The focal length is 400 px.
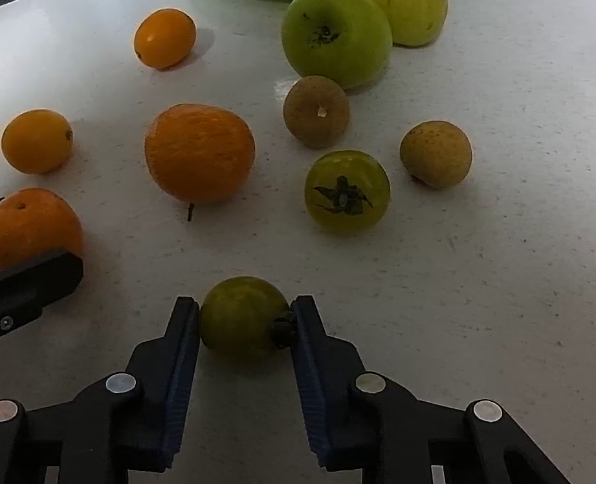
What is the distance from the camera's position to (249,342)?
0.367 ft

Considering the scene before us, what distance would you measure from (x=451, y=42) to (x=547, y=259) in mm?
134

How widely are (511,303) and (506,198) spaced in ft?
0.149

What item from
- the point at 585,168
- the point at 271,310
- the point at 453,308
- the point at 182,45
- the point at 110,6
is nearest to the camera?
the point at 271,310

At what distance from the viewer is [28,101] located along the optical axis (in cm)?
20.1

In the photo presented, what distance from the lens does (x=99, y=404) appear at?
2.70 inches

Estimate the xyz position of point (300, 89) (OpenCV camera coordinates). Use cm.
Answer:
(0.2, -6.1, 15.2)

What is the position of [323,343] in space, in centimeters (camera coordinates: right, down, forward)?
(0.7, 2.6, 9.8)

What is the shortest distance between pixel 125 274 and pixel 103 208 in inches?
1.41

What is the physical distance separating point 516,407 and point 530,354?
20 millimetres

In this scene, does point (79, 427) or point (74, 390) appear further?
point (74, 390)

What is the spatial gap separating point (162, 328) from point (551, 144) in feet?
0.632

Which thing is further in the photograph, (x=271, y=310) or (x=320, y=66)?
(x=320, y=66)

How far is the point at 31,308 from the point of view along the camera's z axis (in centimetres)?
10.6

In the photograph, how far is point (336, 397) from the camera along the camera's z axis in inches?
3.16

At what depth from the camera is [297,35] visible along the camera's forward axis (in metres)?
0.154

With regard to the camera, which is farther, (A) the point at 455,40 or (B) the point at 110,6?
(B) the point at 110,6

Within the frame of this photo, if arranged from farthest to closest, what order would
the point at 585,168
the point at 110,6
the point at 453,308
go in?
the point at 110,6 > the point at 585,168 > the point at 453,308

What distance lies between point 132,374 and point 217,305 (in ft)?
0.122

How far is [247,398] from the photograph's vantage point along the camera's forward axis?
126 millimetres

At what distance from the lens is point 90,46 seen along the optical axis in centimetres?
22.0

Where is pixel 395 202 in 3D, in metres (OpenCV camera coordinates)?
(0.039, -0.015, 0.155)

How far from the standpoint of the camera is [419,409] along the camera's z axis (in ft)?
0.242
